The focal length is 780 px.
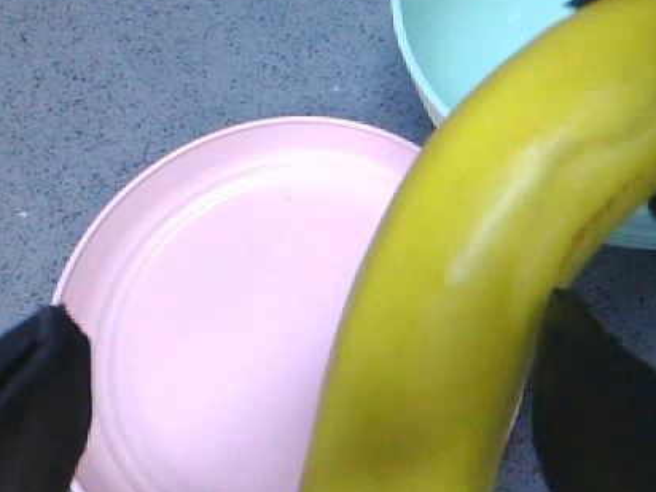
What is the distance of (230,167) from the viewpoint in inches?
14.48

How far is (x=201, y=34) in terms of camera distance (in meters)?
0.43

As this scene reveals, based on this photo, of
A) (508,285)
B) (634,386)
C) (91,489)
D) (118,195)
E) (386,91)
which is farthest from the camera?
(386,91)

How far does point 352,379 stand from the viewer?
0.447ft

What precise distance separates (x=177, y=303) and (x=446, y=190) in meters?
0.24

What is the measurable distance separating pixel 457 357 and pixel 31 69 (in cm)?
37.5

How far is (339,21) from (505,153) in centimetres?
31.1

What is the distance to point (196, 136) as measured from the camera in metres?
0.40

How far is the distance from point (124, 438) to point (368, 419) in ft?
0.71

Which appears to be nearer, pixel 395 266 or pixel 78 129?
pixel 395 266

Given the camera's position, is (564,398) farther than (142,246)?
No

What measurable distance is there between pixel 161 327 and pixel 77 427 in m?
0.24

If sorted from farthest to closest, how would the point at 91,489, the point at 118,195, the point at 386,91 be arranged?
the point at 386,91
the point at 118,195
the point at 91,489

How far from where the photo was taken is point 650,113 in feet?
0.41

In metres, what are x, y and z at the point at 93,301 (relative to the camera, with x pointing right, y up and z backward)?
(-0.103, -0.024, -0.346)

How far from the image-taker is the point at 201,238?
363 millimetres

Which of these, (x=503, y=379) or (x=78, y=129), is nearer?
(x=503, y=379)

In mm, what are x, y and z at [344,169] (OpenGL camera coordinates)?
(8, 36, -363)

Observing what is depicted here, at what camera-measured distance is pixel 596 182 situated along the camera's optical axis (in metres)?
0.12

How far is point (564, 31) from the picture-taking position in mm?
135

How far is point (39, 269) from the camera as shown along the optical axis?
0.38 m

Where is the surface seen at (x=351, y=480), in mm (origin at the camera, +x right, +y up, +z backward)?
(4, -39, -132)

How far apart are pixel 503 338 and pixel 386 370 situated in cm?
2.0
